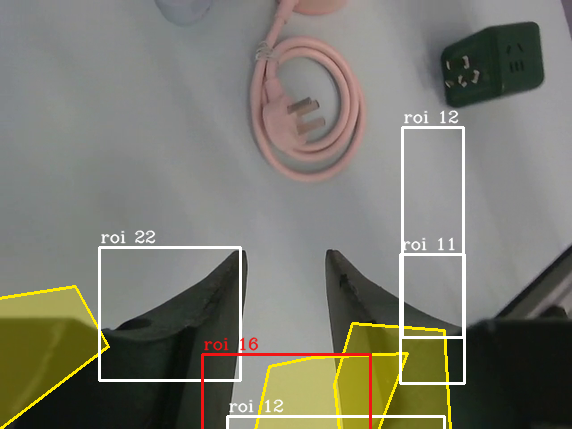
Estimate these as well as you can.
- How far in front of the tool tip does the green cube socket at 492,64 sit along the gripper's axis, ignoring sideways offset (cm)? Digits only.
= 19.0
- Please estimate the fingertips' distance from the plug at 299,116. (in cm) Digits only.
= 13.7
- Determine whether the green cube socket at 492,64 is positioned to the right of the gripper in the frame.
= yep
